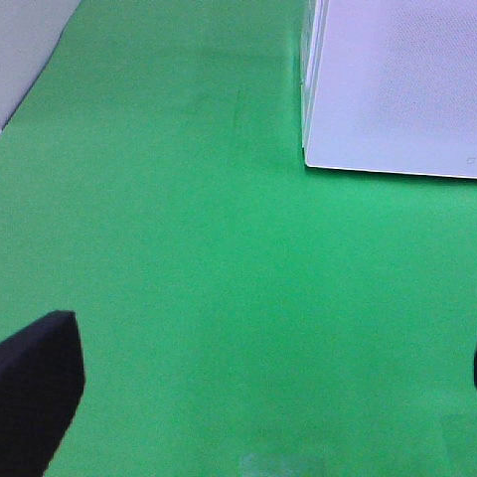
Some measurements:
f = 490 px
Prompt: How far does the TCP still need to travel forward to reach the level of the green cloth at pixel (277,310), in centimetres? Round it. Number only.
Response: 27

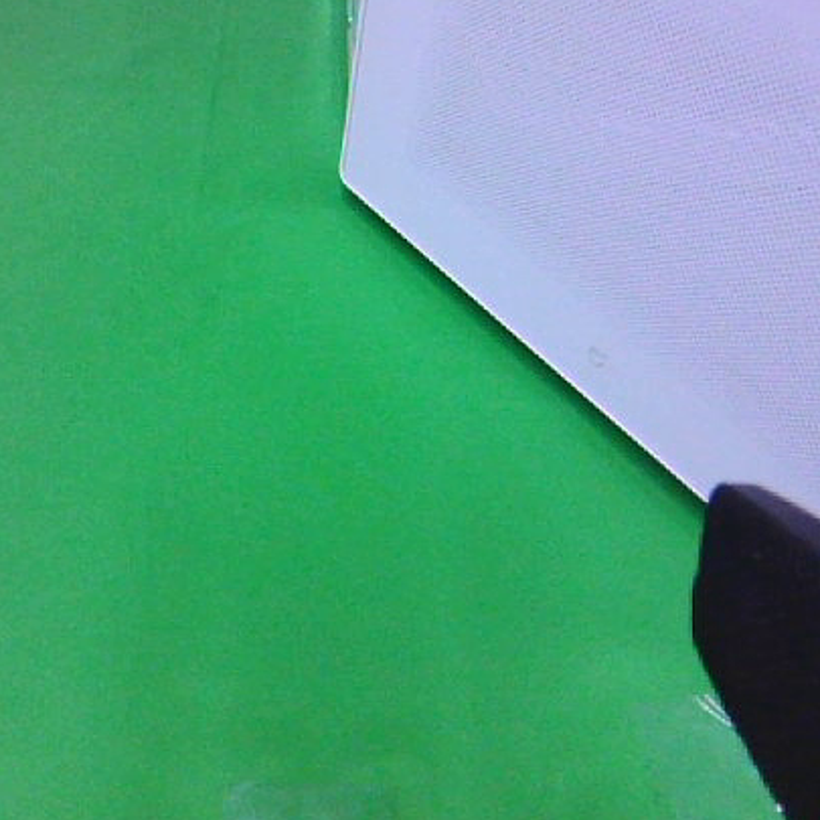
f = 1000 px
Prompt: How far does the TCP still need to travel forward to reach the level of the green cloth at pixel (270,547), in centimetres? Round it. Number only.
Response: 24

